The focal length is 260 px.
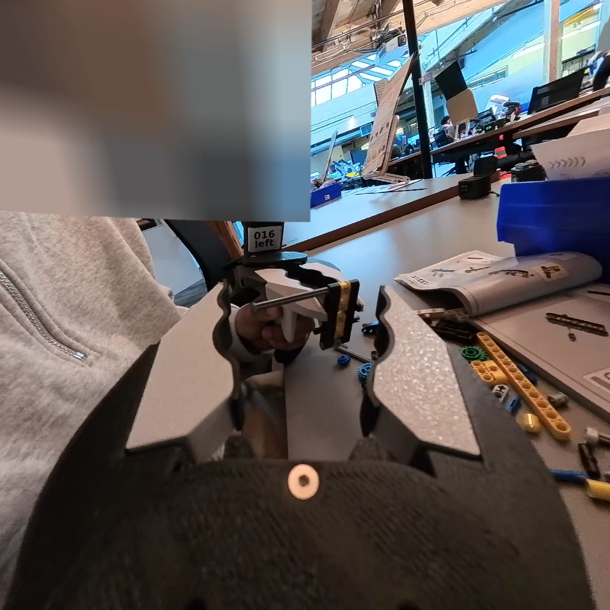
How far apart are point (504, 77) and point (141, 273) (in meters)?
7.16

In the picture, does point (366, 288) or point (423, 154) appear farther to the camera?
point (423, 154)

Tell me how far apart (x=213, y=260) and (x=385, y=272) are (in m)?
0.97

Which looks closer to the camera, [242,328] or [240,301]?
[242,328]

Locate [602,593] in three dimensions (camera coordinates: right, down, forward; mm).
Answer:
(116, 112, 100)

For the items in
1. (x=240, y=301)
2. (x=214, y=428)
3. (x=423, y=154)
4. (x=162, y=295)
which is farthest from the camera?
(x=423, y=154)

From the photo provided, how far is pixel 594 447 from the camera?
0.14 metres

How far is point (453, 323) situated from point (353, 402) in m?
0.13

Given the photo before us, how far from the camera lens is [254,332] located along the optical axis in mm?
293

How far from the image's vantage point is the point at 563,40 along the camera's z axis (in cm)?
451.3

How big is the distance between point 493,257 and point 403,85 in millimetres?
1115

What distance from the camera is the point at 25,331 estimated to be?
0.16 metres

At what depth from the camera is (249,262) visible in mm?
259

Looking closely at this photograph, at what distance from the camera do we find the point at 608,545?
0.359 feet

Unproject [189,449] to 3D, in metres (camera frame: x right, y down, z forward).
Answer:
(-0.028, 0.035, 0.061)

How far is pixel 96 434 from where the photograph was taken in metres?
0.06

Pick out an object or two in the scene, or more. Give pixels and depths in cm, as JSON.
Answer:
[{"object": "axle", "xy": [294, 299], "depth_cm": 16.0}]

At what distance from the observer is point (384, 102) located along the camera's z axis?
1254 millimetres
